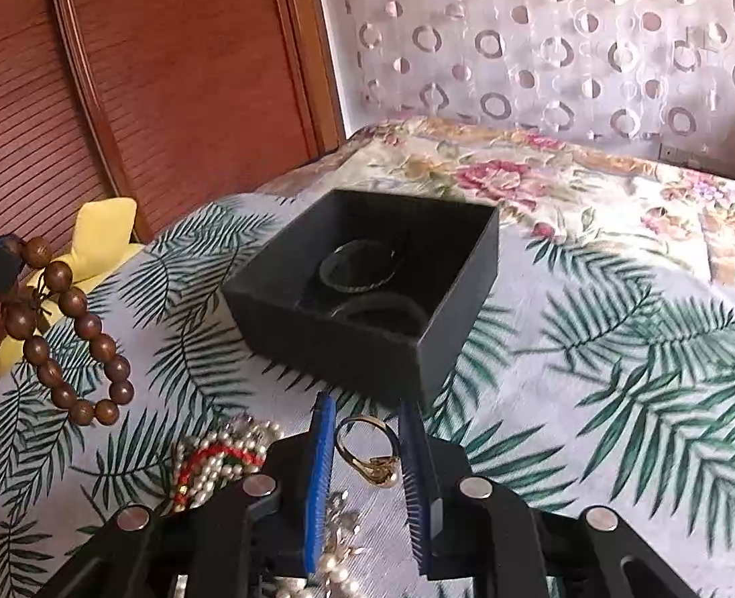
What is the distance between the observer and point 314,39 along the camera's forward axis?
1.894m

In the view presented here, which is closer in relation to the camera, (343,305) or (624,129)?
(343,305)

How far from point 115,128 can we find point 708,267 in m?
1.345

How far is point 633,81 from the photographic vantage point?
139.8 cm

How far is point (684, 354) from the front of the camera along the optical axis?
199 mm

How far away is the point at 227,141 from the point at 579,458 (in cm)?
116.2

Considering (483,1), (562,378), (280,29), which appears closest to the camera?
(562,378)

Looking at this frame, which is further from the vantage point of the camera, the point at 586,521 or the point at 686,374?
the point at 686,374

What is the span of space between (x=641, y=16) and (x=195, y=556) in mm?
2092

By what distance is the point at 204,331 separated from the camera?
296 millimetres

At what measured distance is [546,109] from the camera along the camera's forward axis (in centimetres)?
173.0

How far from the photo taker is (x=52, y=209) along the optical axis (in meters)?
0.707

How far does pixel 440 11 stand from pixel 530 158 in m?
1.116

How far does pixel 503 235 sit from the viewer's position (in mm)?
324

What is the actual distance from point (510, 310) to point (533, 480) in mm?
120

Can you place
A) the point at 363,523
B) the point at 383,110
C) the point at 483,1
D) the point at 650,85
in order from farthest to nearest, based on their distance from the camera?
the point at 383,110 > the point at 483,1 > the point at 650,85 > the point at 363,523

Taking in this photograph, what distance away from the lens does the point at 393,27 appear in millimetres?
1823

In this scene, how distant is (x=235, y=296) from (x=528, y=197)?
2.970 ft

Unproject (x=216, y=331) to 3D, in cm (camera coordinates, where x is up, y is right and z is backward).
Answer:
(-2.4, -11.2, -29.3)

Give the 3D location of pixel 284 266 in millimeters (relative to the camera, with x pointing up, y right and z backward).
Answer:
(22, -56, -274)

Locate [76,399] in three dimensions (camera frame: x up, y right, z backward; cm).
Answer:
(-4.0, -11.8, -13.3)

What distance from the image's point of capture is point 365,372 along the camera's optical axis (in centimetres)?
20.7
